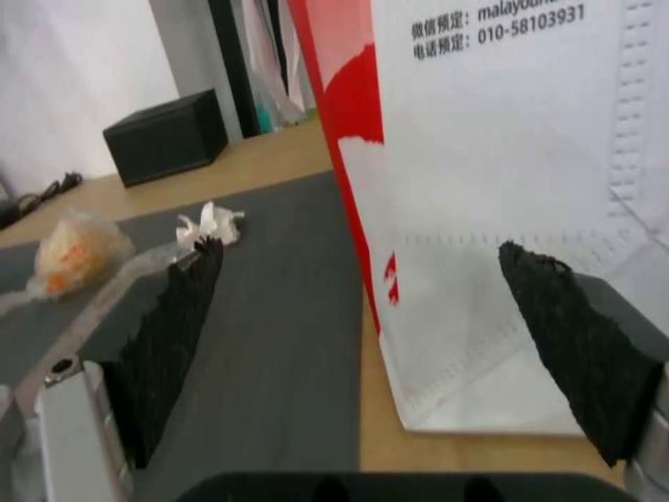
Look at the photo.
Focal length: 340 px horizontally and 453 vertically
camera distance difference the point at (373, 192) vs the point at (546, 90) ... 4.0 cm.
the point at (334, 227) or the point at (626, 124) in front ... The point at (626, 124).
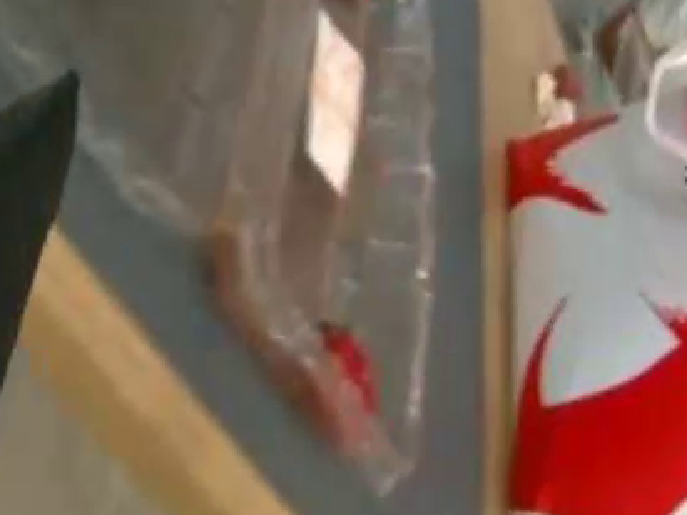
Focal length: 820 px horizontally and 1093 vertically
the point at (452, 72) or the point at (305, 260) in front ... The point at (305, 260).
